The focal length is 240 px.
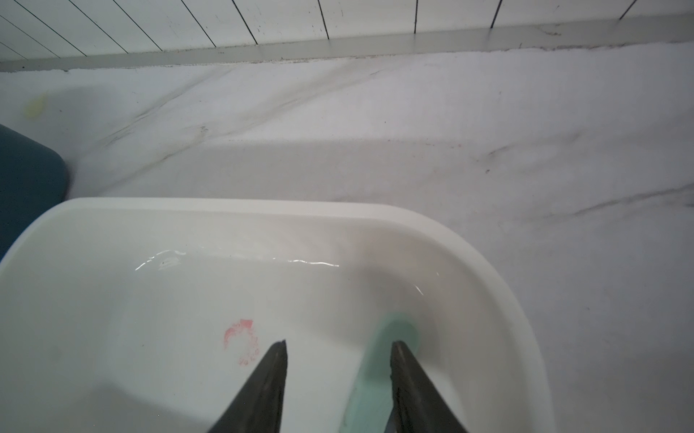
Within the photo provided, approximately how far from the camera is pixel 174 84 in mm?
237

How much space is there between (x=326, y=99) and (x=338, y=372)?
17.5 cm

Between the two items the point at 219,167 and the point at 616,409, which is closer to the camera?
the point at 616,409

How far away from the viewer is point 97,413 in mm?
159

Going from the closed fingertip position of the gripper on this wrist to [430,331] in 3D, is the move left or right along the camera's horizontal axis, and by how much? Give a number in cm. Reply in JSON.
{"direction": "right", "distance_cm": 4.9}

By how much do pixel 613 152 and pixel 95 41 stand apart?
0.483 m

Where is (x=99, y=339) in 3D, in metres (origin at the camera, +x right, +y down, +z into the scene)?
(-0.164, 0.079, 0.167)

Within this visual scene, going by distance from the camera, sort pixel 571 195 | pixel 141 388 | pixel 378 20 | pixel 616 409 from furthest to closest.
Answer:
pixel 378 20 > pixel 141 388 > pixel 571 195 > pixel 616 409

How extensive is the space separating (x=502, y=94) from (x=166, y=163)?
0.862 ft

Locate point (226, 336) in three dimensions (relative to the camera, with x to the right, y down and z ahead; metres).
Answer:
(-0.070, 0.070, 0.152)

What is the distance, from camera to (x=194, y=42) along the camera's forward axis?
0.255m

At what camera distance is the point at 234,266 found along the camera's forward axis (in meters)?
0.163

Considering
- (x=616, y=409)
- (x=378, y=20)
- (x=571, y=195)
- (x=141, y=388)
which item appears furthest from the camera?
(x=378, y=20)

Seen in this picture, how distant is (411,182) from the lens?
0.156m

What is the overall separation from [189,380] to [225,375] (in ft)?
0.084

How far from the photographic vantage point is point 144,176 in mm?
210

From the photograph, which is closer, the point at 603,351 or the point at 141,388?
the point at 603,351

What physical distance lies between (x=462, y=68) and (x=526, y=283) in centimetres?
14.0

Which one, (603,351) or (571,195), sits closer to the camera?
(603,351)

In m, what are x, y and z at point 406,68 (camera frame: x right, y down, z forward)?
(0.051, -0.104, 0.183)

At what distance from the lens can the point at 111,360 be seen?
0.168 m

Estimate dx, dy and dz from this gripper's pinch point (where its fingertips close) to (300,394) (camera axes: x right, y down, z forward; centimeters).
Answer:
(-2.1, 4.0, 3.7)

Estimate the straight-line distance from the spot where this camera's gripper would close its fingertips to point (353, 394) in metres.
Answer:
0.045

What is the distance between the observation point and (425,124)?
0.166 m

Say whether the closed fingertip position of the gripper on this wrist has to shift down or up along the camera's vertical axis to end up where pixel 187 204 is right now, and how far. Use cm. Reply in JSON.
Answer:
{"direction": "up", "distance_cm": 5.5}

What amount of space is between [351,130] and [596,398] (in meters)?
0.184

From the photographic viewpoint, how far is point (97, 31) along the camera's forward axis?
10.60 inches
